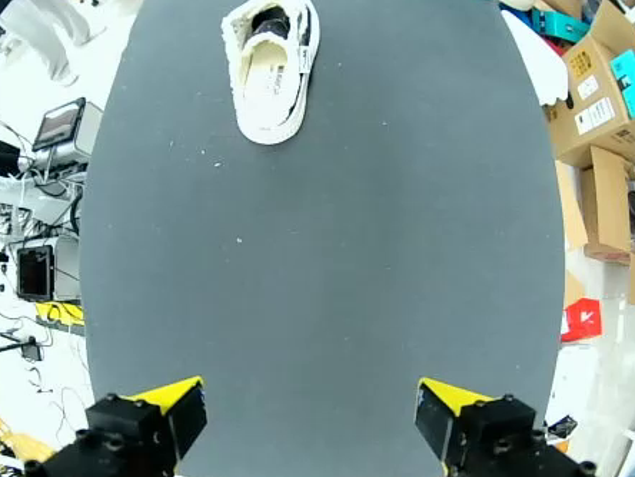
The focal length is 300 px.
Q: delta depth the point at [69, 248] vs the point at [418, 469]? Give it in centimeters. Use a full sentence.
A: The distance from the camera to the point at [69, 248] exceeds that to the point at [418, 469] by 52.9 cm.
Q: In this picture, how far from the camera is the point at [209, 327]? Give it in centimeters. Use a full sentence.
A: The estimated depth of the point at [209, 327] from the camera is 31.6 cm.
Q: Tell me the distance from the viewpoint to the point at [558, 247]. Give it in centimeters. Use a full sentence.
A: By my estimate, the point at [558, 247] is 33.4 cm from the camera.
